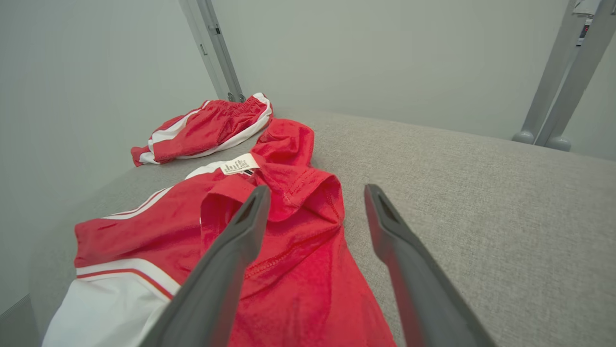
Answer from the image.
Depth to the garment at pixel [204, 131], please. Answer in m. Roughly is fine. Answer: The depth is 0.37 meters.
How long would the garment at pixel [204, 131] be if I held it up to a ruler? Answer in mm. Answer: It's about 266 millimeters long.
